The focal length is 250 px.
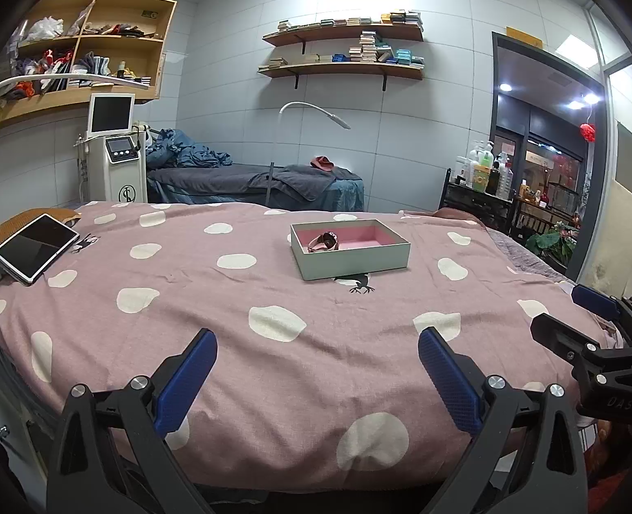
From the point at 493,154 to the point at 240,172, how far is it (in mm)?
1509

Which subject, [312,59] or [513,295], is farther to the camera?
[312,59]

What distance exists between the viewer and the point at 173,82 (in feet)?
6.742

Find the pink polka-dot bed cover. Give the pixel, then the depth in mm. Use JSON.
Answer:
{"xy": [194, 303], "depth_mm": 295}

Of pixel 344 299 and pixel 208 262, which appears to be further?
pixel 208 262

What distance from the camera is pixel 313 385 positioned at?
212mm

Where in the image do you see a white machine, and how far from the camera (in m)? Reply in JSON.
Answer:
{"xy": [116, 164], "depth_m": 1.025}

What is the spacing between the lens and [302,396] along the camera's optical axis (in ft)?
0.663

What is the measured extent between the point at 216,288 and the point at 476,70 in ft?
5.980

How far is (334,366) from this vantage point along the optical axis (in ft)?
0.759

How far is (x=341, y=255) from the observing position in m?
0.407

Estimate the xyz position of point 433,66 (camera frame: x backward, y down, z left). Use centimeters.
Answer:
(-114.2, -122.9, -75.9)

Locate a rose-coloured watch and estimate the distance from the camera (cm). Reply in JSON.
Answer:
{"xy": [324, 242], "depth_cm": 52.4}

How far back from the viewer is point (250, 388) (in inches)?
8.09

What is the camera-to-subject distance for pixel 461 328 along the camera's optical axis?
0.273 m

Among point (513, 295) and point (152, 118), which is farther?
point (152, 118)

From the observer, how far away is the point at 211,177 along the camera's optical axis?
1.372m

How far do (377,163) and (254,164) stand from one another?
104.5cm

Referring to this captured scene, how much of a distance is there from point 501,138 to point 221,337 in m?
5.036

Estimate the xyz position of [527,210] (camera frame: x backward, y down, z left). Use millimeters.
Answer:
(-3300, -848, -3825)

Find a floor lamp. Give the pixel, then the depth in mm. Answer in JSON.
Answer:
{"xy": [340, 121], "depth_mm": 1231}

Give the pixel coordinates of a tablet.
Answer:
(34, 246)
